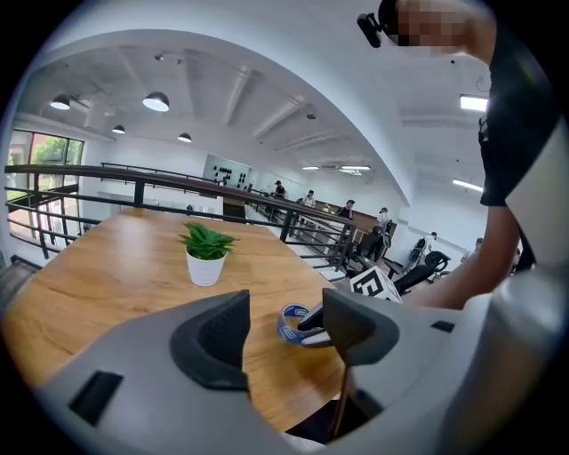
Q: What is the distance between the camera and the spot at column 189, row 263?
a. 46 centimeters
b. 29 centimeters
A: b
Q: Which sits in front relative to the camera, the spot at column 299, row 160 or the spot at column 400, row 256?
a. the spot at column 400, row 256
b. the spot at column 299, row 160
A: a
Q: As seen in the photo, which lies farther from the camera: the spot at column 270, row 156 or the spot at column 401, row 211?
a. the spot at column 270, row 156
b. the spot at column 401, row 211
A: a
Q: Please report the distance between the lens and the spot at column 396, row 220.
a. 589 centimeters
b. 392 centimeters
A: b
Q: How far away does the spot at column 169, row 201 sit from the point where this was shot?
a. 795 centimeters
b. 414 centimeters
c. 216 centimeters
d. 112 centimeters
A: b
